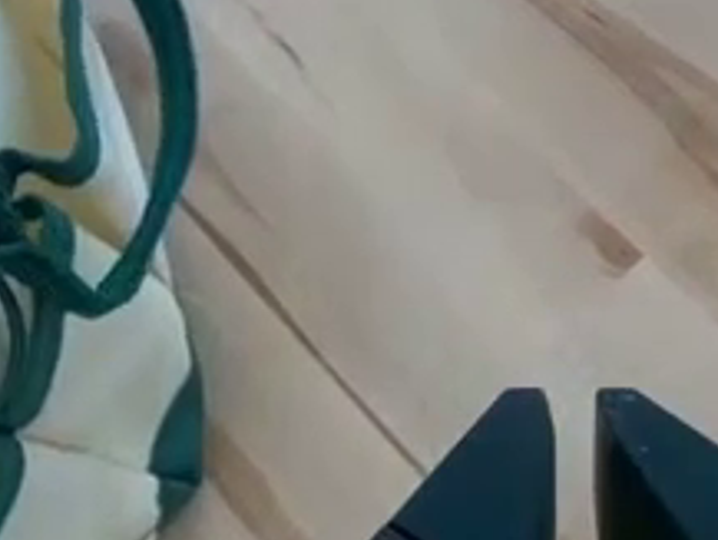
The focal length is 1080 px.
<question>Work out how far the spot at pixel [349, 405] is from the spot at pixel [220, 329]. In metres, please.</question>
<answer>That's roughly 0.045 m.</answer>
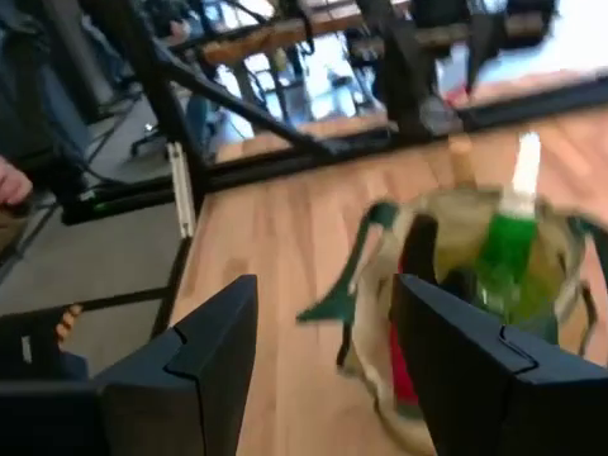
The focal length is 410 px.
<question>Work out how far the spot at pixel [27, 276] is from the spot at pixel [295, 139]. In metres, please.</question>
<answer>That's roughly 2.239 m.</answer>
